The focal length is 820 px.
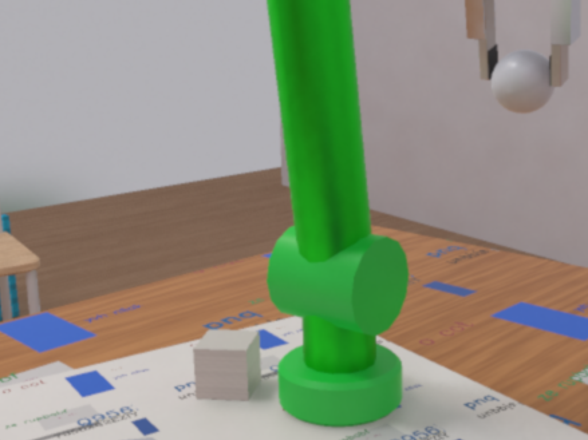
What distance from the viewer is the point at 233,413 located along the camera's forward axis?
0.636 meters

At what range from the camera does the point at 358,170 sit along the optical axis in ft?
1.912

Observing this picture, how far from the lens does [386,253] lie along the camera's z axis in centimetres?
60.2

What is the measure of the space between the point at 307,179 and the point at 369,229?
0.064 meters

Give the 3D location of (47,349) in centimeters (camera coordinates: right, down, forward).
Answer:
(-23.2, 12.3, 78.9)

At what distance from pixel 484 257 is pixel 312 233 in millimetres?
518

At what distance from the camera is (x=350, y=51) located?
1.833ft

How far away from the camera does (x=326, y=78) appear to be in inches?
21.72

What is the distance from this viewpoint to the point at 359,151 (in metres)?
0.581

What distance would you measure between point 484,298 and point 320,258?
0.354 metres

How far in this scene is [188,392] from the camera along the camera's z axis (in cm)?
67.8

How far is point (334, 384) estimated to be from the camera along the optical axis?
59.9cm

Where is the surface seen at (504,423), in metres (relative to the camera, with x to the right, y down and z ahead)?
(0.156, 0.151, 0.601)

